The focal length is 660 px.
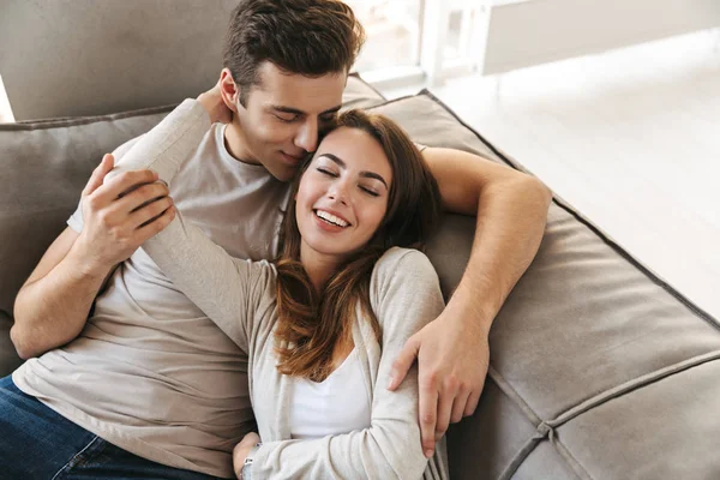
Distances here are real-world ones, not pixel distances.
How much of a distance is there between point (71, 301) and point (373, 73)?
2.09m

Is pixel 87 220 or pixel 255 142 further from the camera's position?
pixel 255 142

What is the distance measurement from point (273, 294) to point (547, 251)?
1.72 ft

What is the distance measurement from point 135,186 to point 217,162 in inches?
15.2

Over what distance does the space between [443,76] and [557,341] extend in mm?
2287

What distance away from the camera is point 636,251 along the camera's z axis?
2.22 meters

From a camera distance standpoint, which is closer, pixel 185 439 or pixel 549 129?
pixel 185 439

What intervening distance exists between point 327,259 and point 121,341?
0.42m

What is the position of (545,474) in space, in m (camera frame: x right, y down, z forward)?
(0.27, 0.34, 0.95)

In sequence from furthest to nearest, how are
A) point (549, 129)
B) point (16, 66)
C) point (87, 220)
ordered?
point (549, 129), point (16, 66), point (87, 220)

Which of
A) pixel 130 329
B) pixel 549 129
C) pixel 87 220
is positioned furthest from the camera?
pixel 549 129

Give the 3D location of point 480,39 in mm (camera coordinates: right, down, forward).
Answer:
(529, -882, 2889)

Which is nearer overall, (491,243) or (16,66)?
(491,243)

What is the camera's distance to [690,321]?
1088 mm

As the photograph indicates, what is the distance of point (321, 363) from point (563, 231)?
1.77ft

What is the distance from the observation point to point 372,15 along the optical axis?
2906mm

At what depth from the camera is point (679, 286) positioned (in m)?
2.10

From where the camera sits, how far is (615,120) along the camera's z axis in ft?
9.52

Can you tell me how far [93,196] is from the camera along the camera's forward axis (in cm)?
104

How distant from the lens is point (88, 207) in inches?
41.4

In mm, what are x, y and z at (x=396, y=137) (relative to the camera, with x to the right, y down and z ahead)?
(72, -201, 1290)

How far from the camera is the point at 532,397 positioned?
1.00m

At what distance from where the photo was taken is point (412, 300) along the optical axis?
111 centimetres
